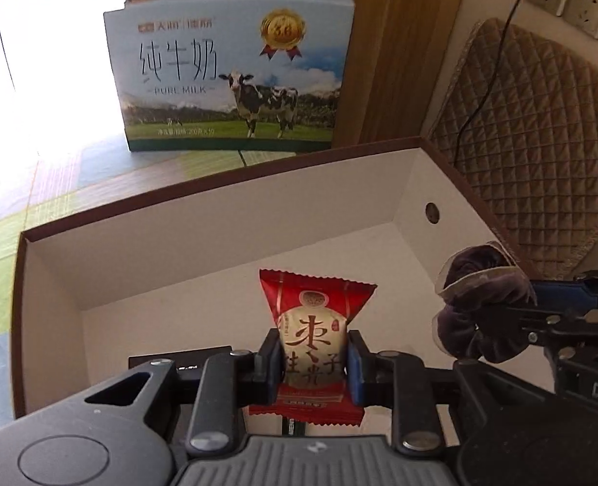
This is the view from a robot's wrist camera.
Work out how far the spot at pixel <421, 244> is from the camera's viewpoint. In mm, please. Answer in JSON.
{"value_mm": 350}

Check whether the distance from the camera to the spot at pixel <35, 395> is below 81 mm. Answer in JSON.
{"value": false}

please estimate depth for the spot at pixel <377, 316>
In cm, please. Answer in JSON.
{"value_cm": 32.1}

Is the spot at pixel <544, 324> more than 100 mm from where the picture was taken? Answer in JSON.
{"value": true}

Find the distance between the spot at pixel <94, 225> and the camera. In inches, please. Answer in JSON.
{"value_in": 9.1}

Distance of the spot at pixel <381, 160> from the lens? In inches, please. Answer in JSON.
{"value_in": 11.9}

